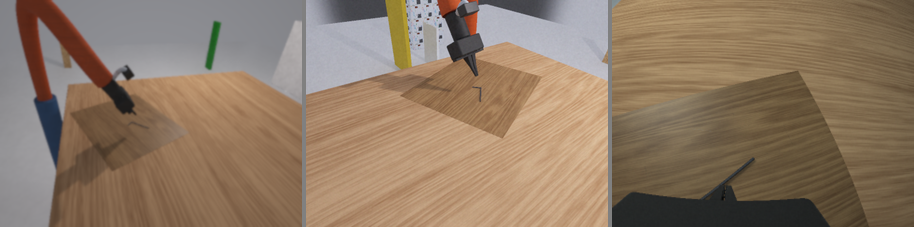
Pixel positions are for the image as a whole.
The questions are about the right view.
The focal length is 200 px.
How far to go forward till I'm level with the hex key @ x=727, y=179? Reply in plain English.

The remaining forward travel before the fingers are even with the hex key @ x=727, y=179 is 5.3 centimetres.

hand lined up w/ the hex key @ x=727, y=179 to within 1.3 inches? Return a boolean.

true

